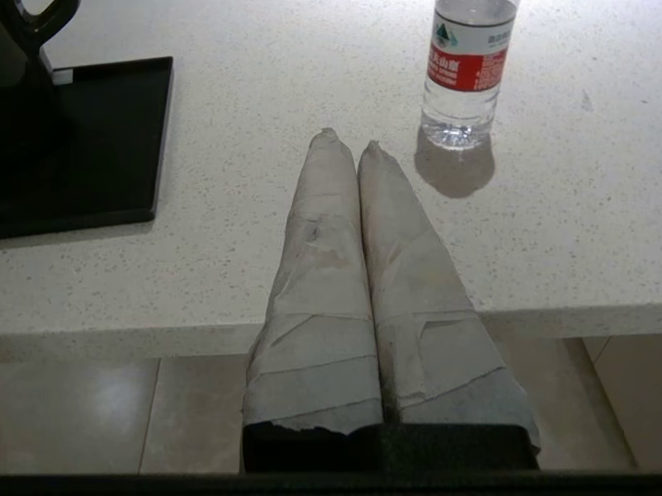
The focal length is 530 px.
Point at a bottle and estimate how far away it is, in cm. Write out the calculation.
Location: (468, 50)
Endpoints: (432, 24), (511, 33)
Size in the image = √((511 - 432)² + (33 - 24)²) = 80 px
Real size ≈ 5.9 cm
Depth = focal length × real size / size in the image = 530 × 5.9 / 80 = 39.1 cm
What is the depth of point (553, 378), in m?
1.072
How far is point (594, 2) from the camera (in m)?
0.645
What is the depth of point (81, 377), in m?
1.165
